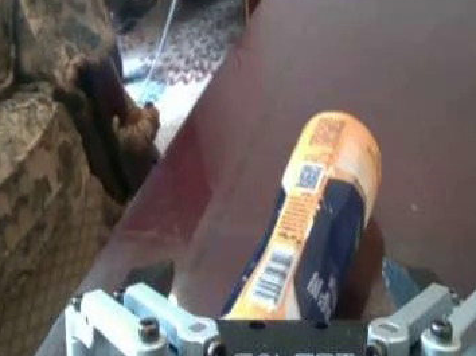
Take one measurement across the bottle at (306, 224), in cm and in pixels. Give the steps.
True size ≈ 5.7 cm
Opposite edges: (274, 210), (358, 246)
Apparent size = √((358 - 274)² + (246 - 210)²) = 91 px
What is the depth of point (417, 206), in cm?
34.7
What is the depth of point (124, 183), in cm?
97.8
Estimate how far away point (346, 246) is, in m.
0.271
